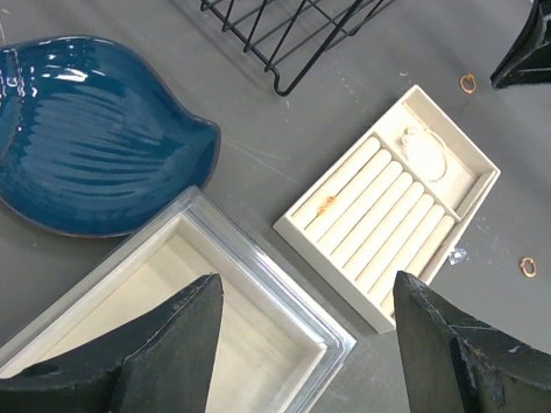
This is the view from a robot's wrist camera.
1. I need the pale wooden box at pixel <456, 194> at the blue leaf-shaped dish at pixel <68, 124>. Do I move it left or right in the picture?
left
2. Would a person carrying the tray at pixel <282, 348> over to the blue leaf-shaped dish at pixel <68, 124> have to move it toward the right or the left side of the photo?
left
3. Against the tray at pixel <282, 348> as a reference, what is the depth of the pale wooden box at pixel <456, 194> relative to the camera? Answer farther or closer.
farther
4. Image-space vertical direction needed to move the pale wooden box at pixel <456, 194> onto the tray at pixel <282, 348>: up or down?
down
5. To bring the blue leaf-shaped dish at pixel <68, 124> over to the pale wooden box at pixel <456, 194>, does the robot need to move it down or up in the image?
down
